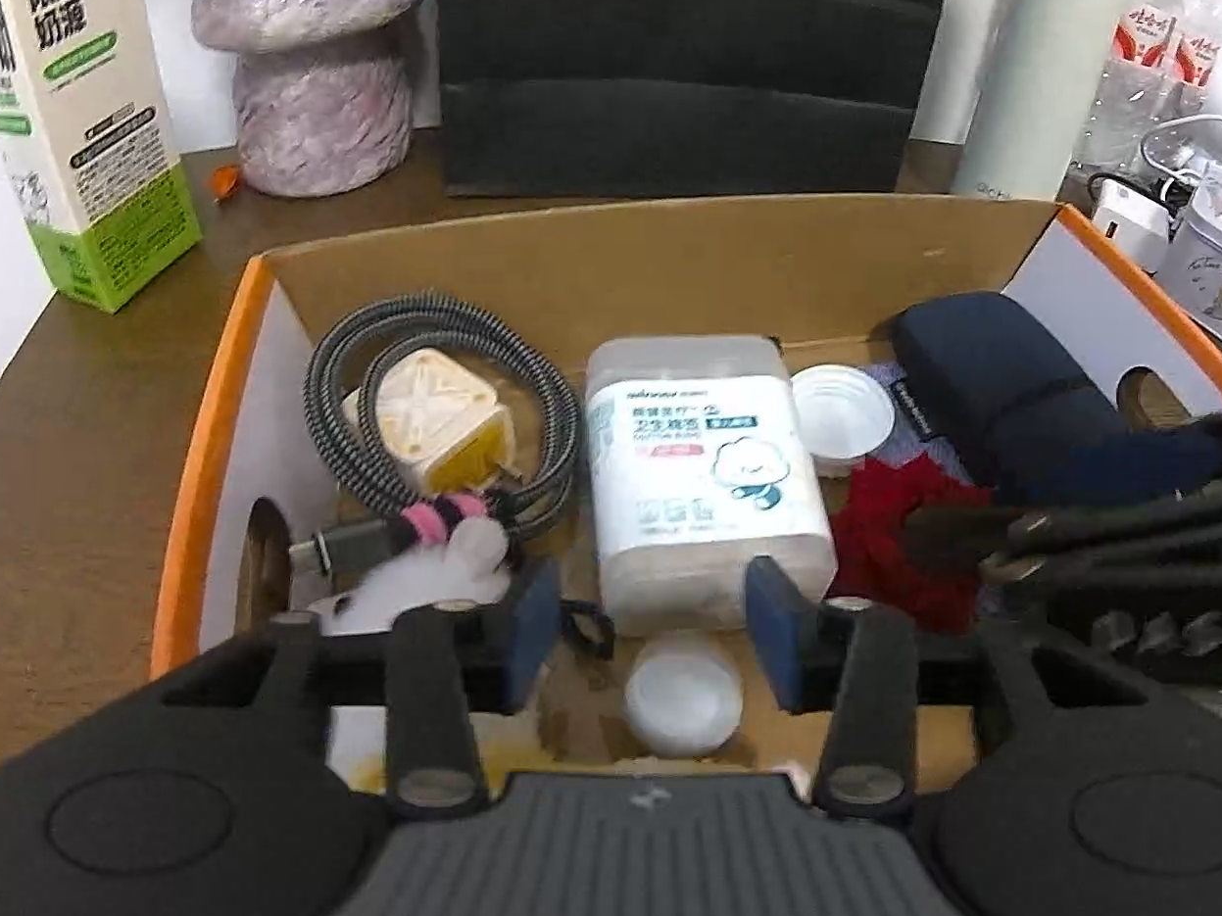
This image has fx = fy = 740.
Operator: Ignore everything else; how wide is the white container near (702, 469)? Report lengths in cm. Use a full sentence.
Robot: From the image, the width of the white container near (702, 469) is estimated at 6.0 cm.
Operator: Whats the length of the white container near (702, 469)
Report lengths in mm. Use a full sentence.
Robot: From one end to the other, the white container near (702, 469) is roughly 88 mm.
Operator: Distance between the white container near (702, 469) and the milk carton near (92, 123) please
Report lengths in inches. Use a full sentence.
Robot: The milk carton near (92, 123) lies at a distance from the white container near (702, 469) of about 11.7 in.
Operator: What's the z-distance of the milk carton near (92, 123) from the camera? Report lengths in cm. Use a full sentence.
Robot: The distance from the camera to the milk carton near (92, 123) is 23.6 cm.
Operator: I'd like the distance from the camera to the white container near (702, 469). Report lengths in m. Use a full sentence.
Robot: From where the picture was taken, the white container near (702, 469) is about 0.194 m away.
